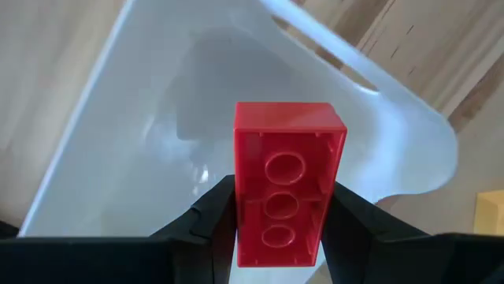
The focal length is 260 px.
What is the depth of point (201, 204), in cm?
7.6
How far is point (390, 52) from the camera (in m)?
0.17
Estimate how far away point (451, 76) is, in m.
0.18
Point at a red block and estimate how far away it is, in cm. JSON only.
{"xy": [286, 194], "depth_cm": 8.5}
